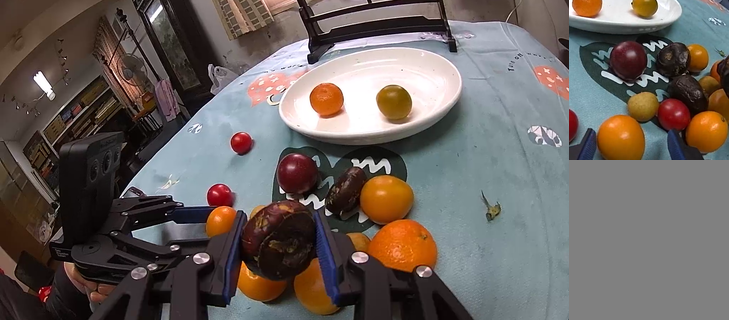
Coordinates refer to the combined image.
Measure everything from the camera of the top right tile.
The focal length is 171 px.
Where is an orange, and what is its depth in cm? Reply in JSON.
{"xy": [621, 141], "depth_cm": 10.6}
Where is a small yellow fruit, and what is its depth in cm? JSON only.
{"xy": [643, 106], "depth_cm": 13.9}
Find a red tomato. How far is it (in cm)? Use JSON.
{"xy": [673, 114], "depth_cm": 13.9}
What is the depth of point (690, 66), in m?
0.199
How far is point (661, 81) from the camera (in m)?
0.193
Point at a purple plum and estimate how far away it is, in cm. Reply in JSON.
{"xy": [628, 59], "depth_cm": 15.9}
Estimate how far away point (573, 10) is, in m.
0.235
